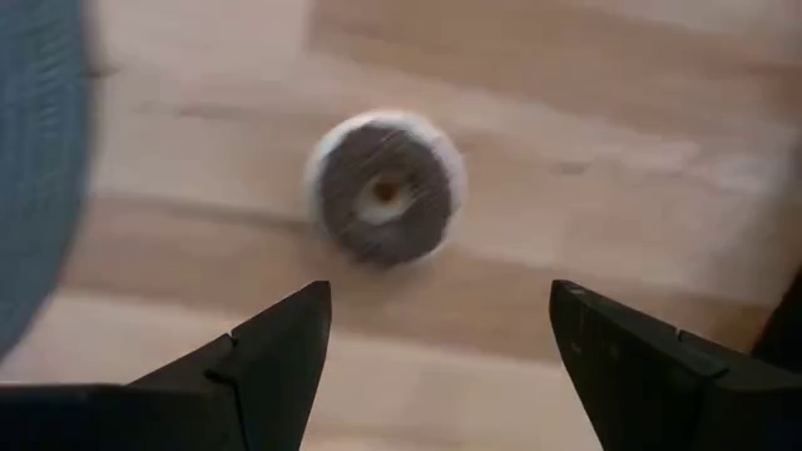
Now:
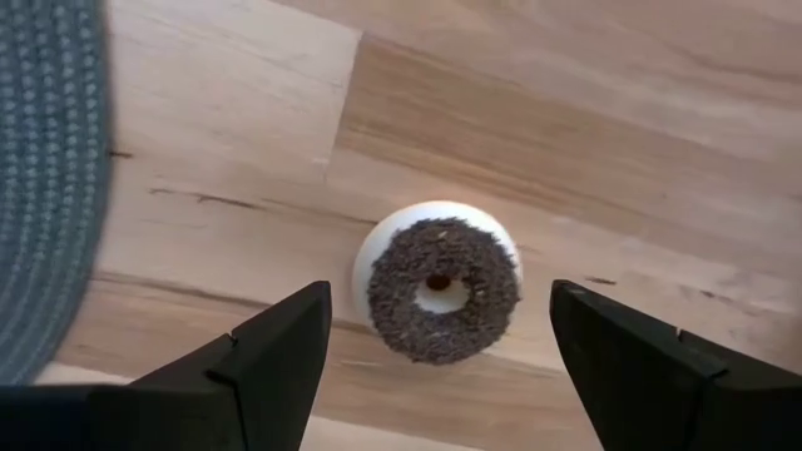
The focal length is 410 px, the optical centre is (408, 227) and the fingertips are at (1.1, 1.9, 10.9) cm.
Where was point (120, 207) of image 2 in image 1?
[107, 126]
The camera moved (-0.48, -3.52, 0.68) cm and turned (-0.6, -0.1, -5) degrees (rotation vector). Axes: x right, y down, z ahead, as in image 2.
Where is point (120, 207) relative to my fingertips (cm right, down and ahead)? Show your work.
In image 1: (107, 126)
Lens distortion: small
Without the rotation = (107, 126) rotated by (0.6, 0.1, 5) degrees = (117, 96)
Disparity in y = 96 - 207 = -111 px
Pixels from centre = 96 - 227 = -131 px
Depth = (focal length * move down - pixels from centre * move ahead) / disparity = (410 * (-3.52) - (-131) * 0.68) / (-111) = (-1443.2 - (-89.08)) / (-111) = -1354.12 / (-111) = 12.2 cm
Right of the camera = (x - centre x) * depth / focal length = (120 - 408) * 12.2 / 410 = -8.6 cm
Down from the camera = (y - centre y) * depth / focal length = (207 - 227) * 12.2 / 410 = -0.6 cm
Offset = (right, down, depth) - fingertips = (-8.6, -0.6, 12.2) - (1.1, 1.9, 10.9) = (-9.7, -2.5, 1.3) cm
Between the fingers? no
